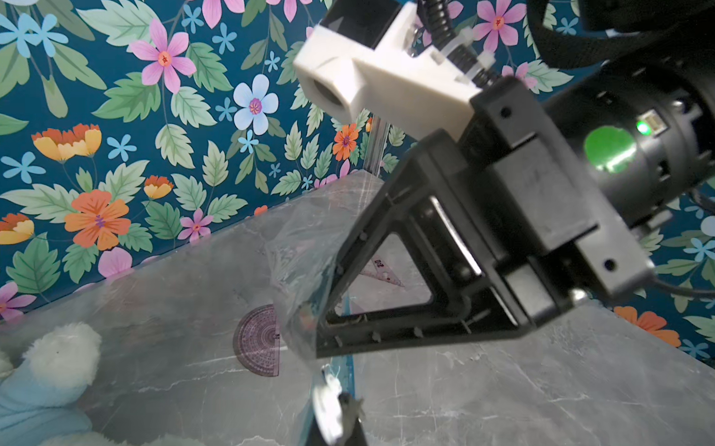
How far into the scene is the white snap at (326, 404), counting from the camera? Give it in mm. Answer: Around 83 millimetres
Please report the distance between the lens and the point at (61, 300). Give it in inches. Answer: Around 15.4 inches
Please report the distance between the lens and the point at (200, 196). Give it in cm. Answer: Around 50.2 centimetres
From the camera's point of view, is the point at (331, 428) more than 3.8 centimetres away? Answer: Yep
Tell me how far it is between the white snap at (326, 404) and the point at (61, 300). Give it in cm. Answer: Around 49.0 centimetres
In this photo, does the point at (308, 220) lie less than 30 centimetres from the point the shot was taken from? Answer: Nope
